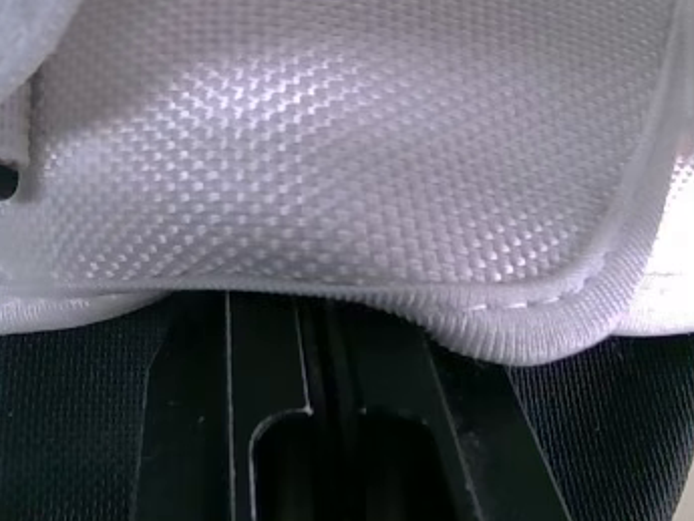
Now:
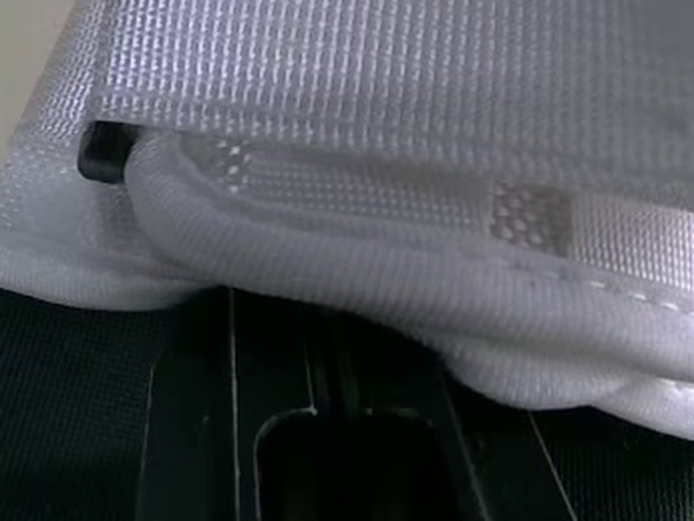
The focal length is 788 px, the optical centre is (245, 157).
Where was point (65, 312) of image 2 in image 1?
on the gripper
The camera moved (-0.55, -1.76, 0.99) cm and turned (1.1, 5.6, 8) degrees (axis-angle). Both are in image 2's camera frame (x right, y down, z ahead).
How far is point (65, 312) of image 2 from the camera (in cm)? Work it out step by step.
Same point in image 1: it moves with the camera, so can't triangulate
Depth ≈ 8.9 cm
